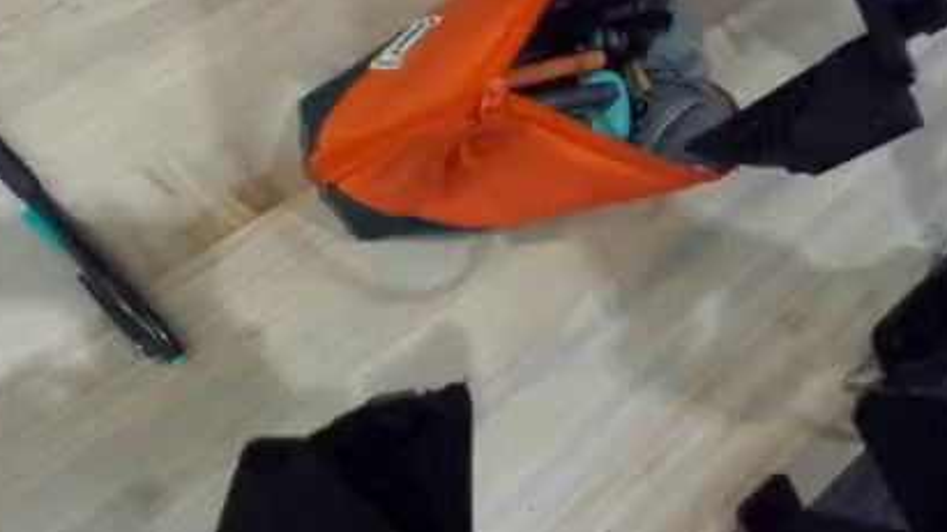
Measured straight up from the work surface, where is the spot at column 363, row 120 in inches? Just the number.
2.1
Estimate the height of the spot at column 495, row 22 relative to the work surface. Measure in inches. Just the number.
3.9
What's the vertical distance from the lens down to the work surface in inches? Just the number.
16.3
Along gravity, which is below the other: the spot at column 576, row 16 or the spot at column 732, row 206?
spot at column 732, row 206
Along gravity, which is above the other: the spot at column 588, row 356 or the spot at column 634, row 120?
spot at column 634, row 120
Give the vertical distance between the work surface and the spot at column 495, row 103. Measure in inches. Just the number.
4.2
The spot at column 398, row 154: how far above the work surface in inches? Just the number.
2.8
